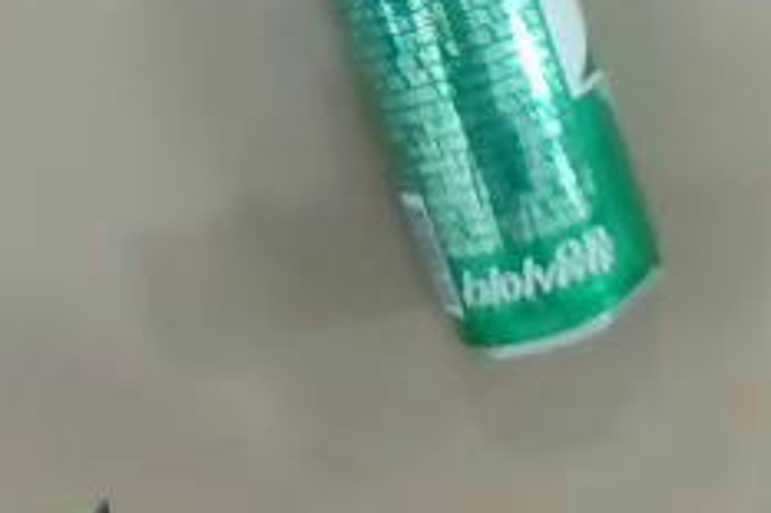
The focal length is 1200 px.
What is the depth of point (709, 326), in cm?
31.6
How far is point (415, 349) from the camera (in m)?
0.30
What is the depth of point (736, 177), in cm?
31.1
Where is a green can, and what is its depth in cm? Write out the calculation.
Location: (458, 84)
Endpoints: (359, 79), (577, 1)
Apparent size = √((577 − 359)² + (79 − 1)²) = 232 px
Physical size ≈ 5.1 cm
Distance = focal length × physical size ÷ apparent size = 1200 × 5.1 ÷ 232 = 26.4 cm
